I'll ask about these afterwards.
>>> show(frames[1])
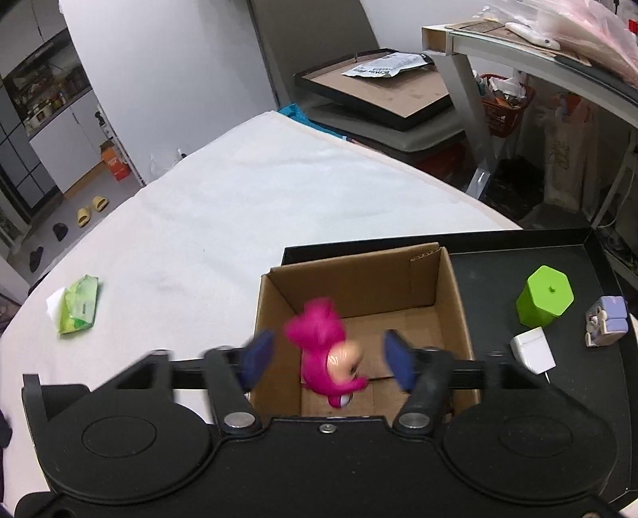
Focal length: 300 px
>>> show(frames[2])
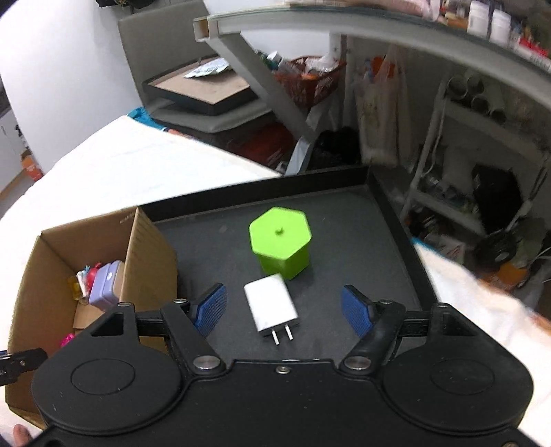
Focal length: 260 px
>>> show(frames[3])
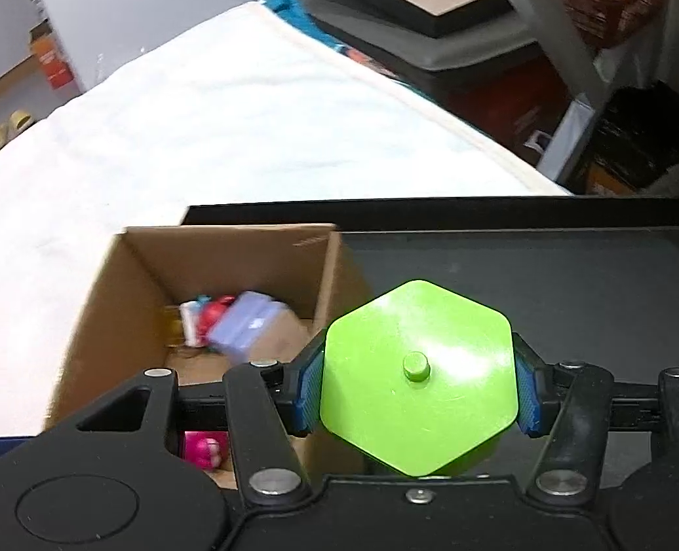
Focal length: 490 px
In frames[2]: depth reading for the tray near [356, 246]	25 centimeters
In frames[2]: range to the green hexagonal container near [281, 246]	21 centimeters
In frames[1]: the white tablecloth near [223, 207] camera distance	45 centimeters
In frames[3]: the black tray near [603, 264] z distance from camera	29 centimeters
